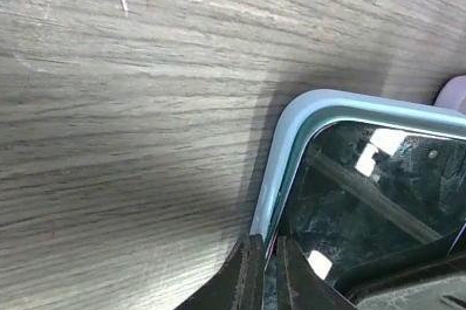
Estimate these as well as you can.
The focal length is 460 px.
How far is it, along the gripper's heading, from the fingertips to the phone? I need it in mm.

Around 12 millimetres forward.

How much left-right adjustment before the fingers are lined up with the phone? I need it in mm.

It's 33 millimetres right.

